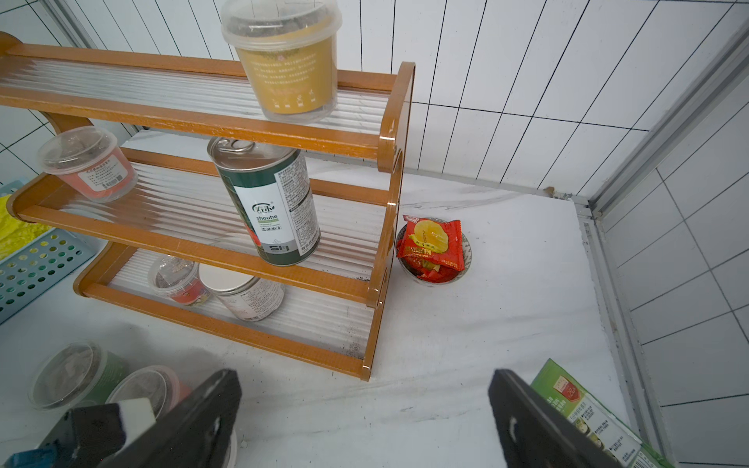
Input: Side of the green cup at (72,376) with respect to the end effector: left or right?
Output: left
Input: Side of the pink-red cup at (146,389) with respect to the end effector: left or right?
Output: left
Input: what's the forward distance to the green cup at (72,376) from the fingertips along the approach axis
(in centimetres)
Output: 14.9
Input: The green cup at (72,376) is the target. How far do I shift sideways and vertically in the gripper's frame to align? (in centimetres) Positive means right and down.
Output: [-36.1, 20.3]
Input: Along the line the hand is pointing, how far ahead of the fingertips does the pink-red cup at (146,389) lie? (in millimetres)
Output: 137
